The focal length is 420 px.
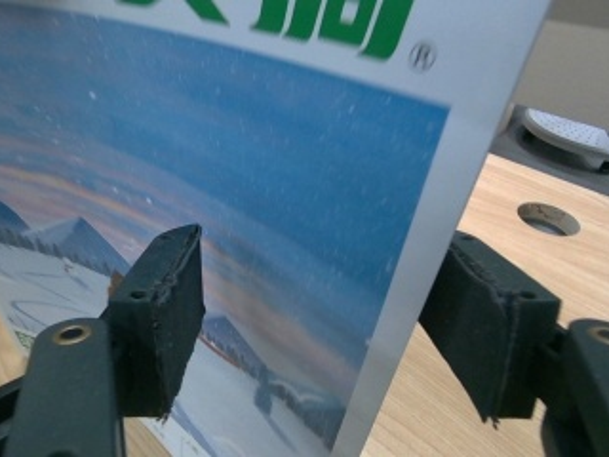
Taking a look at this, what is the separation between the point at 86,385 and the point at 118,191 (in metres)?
0.09

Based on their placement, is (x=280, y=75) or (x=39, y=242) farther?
(x=39, y=242)

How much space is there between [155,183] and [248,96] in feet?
0.15

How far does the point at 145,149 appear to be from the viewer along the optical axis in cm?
11.6

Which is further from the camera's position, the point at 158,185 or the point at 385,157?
the point at 158,185

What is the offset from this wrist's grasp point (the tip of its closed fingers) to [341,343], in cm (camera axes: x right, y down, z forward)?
(0.9, 2.5, 0.1)

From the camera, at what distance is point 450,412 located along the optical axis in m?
0.22

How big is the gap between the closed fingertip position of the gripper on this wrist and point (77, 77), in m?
0.08

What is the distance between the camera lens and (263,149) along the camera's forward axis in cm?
9.8

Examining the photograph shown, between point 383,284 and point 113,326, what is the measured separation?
0.06 metres

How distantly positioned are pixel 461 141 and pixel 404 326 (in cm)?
4.5

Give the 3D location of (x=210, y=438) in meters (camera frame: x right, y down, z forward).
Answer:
(-0.040, 0.090, 0.173)

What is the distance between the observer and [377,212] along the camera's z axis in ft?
0.30

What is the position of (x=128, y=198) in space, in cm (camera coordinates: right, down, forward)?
(-5.7, -1.0, 13.0)

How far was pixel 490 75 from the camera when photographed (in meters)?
0.07

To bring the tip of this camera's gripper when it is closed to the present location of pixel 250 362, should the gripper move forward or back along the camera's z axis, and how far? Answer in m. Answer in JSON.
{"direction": "forward", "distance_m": 0.025}

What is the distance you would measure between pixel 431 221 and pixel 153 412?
2.46 inches

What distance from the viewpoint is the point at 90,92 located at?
0.12 m

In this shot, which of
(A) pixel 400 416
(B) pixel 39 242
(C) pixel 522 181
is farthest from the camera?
(C) pixel 522 181

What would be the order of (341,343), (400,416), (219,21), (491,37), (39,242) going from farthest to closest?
(400,416), (39,242), (341,343), (219,21), (491,37)

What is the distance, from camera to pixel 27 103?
0.427 feet

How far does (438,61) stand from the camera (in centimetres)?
7.4

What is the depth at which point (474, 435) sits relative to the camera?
0.21m

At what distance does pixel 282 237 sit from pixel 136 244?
0.06 metres

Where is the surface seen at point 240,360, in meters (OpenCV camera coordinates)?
(-0.022, 0.045, 0.139)

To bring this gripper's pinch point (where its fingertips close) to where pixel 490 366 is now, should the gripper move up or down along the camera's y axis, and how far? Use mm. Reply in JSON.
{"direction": "down", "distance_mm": 19}

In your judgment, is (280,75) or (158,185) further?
(158,185)
